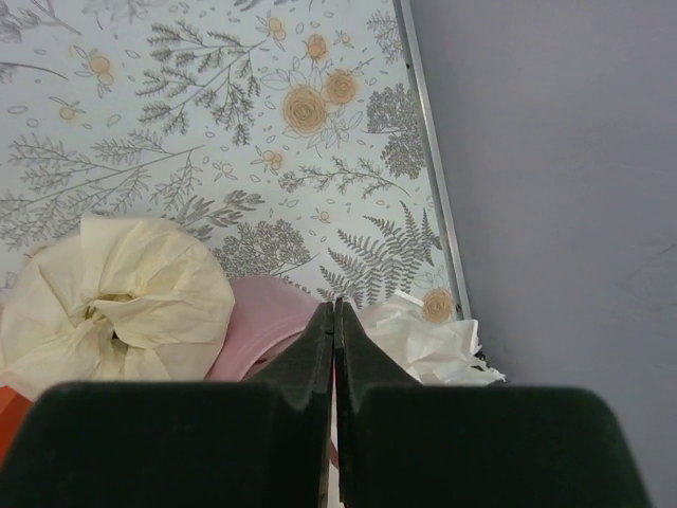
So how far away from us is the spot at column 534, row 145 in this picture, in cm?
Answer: 34.8 centimeters
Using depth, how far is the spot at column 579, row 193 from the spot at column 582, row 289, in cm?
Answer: 8.5 centimeters
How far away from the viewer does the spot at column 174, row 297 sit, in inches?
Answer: 8.6 inches
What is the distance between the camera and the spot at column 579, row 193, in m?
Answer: 0.326 meters
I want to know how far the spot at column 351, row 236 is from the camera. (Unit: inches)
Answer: 15.5 inches
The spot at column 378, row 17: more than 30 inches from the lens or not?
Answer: no
